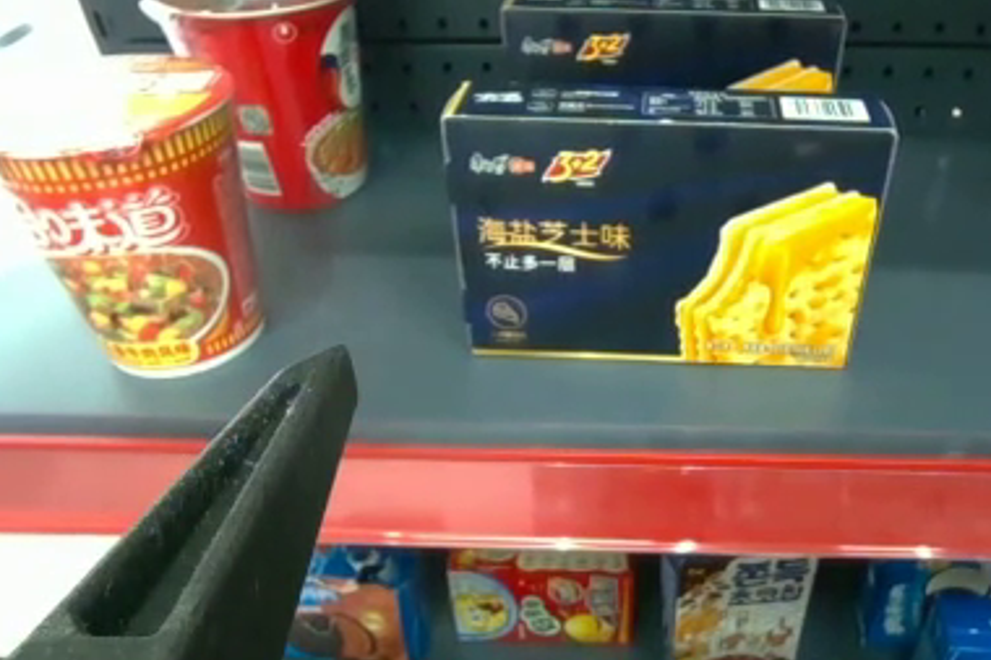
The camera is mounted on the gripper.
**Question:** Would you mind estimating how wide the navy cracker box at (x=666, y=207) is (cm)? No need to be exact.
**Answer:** I'd put it at 10 centimeters.

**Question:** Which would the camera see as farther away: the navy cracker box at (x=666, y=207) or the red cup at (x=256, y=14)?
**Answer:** The more distant is the red cup.

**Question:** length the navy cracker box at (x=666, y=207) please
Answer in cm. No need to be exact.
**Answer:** 15 centimeters or so.

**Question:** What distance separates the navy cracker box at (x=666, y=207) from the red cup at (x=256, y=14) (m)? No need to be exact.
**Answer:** That's roughly 0.22 meters.

